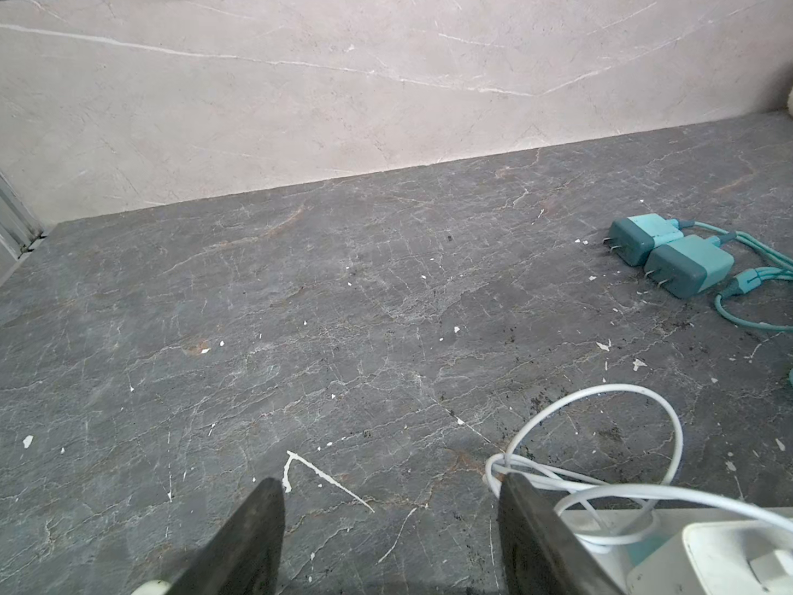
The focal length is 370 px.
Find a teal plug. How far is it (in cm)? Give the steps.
Location: (688, 263)
Edges: (683, 238), (703, 290)
Span in pixels = √((703 - 683)² + (290 - 238)²) = 56 px
True span ≈ 4.6 cm
Depth = focal length × true span / span in pixels = 370 × 4.6 / 56 = 30.4 cm
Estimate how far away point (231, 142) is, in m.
0.500
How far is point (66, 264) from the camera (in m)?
0.430
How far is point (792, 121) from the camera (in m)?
0.516
